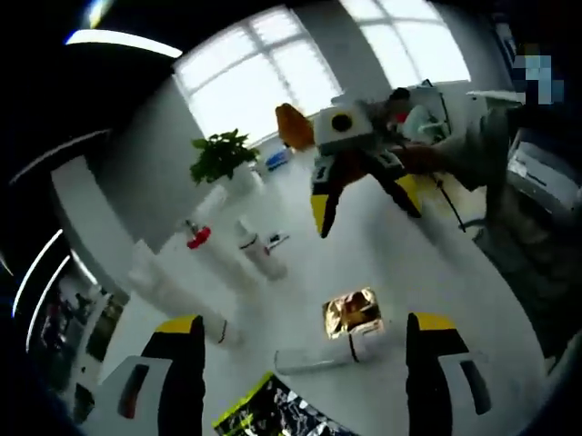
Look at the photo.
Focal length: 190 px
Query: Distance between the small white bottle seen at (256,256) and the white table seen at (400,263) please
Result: Close to 20.0 cm.
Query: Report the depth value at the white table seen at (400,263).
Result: Somewhere near 21.9 cm.
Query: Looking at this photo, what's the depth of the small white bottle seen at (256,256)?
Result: 27.7 cm.
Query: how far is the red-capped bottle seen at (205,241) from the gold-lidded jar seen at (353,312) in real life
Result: It's about 22.0 cm.
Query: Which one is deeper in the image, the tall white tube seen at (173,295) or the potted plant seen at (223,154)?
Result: The potted plant, it's more distant.
